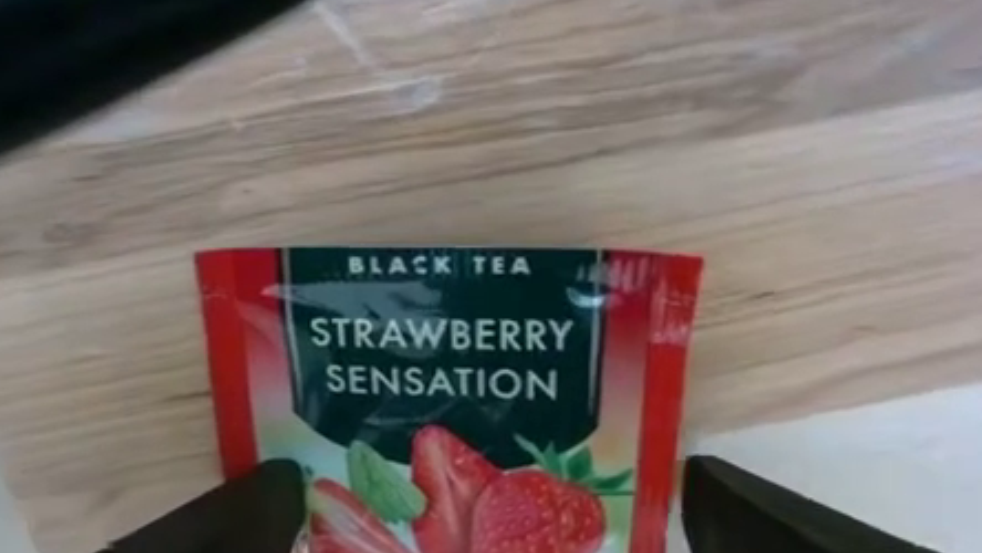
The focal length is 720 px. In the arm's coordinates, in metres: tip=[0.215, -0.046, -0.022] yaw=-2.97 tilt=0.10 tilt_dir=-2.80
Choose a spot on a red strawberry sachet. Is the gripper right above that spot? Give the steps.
Red strawberry sachet: pixel (454, 474)
Where the gripper would land: (490, 493)
Gap right in the image ≈ -0.007 m
Gap up in the image ≈ 0.010 m
Image right, in the arm's axes = (cos(yaw), sin(yaw)) = (cos(-2.97), sin(-2.97)) = (-0.985, -0.171)
Image up, in the arm's axes = (-sin(yaw), cos(yaw)) = (0.171, -0.985)
Move = gap right × image right + gap up × image up = -0.007 × (-0.985, -0.171) + 0.010 × (0.171, -0.985) = (0.009, -0.009) m
Goal = tip + move = (0.215, -0.046) + (0.009, -0.009) = (0.224, -0.055) m
Length of the move = √(0.009² + (-0.009)²) = 0.013 m
Lined up (within 0.02 m)? 0.013 < 0.02, so yes
